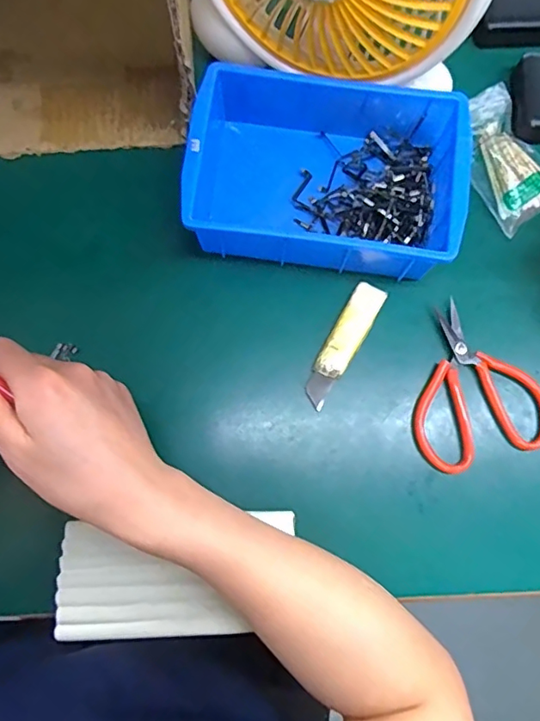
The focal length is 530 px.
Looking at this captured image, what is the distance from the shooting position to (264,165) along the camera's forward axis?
443 mm

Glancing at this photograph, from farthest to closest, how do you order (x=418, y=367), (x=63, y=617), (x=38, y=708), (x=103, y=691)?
1. (x=418, y=367)
2. (x=63, y=617)
3. (x=103, y=691)
4. (x=38, y=708)

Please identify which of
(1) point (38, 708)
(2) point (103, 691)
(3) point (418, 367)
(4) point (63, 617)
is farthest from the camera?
(3) point (418, 367)

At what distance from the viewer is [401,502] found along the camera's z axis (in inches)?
15.97

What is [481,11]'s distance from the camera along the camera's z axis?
0.34 metres

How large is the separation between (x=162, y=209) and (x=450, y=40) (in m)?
0.24

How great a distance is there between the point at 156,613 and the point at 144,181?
1.102ft

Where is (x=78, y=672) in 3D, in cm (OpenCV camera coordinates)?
(-11.8, 19.2, 32.8)

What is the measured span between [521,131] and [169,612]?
0.48m

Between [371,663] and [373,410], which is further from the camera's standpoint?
[373,410]

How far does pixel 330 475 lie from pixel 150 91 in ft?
1.17

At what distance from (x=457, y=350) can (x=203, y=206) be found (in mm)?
234

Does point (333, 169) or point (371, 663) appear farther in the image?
point (333, 169)

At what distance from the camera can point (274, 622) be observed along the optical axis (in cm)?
31.1

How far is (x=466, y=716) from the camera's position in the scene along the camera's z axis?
32.8 cm

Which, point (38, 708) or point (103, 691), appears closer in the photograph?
point (38, 708)

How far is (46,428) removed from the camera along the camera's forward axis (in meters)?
0.28

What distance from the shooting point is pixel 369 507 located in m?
0.40

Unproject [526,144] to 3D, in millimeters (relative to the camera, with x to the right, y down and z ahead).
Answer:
(216, -181, 448)

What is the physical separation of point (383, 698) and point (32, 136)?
497 millimetres

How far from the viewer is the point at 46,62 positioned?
0.48m

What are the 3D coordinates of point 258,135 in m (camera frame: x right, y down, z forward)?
(-0.010, -0.187, 0.444)

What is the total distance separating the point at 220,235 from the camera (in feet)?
1.29
